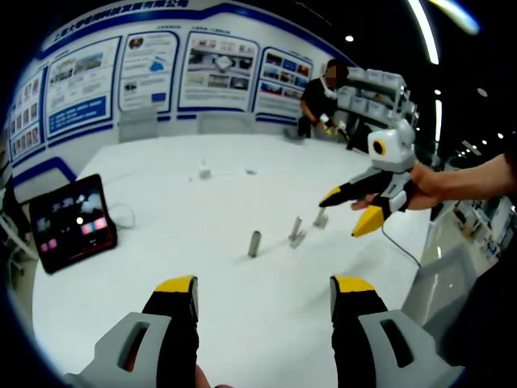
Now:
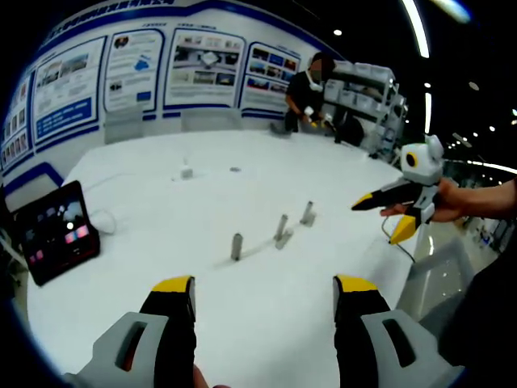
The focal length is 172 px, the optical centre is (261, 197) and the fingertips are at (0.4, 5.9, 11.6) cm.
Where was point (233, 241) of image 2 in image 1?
[251, 238]
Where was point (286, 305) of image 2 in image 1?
[298, 302]
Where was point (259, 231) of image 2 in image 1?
[275, 230]
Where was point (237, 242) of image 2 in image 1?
[255, 240]
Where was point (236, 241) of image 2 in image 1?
[254, 238]
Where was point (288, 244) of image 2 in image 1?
[302, 244]
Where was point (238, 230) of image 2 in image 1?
[257, 228]
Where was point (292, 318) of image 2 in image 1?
[303, 314]
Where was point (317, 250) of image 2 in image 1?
[328, 251]
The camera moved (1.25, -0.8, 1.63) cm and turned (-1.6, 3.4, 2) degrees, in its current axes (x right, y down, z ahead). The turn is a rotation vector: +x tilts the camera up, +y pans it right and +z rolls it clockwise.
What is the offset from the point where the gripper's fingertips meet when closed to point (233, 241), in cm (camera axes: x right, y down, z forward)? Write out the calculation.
Same point in image 1: (251, 238)
Lens distortion: small
Corrected for the turn = (251, 238) rotated by (1.6, -3.4, -2) degrees = (242, 234)
Disparity in x = 242 - 233 = 9 px, too small to triangulate
Depth ≈ 25.6 cm
Right of the camera ≈ -4.3 cm
Down from the camera ≈ 6.7 cm
From the fingertips = (right, down, depth) - fingertips = (-4.3, 6.7, 25.6) - (0.4, 5.9, 11.6) = (-4.7, 0.8, 14.0) cm
Is that point where the fingertips would close? no
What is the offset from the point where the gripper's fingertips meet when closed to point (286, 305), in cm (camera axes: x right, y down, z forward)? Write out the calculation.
Same point in image 1: (298, 302)
Lens distortion: too large to triangulate
Depth ≈ 21.9 cm
Right of the camera ≈ 3.8 cm
Down from the camera ≈ 16.2 cm
From the fingertips = (right, down, depth) - fingertips = (3.8, 16.2, 21.9) - (0.4, 5.9, 11.6) = (3.4, 10.3, 10.3) cm
Is that point where the fingertips would close? no
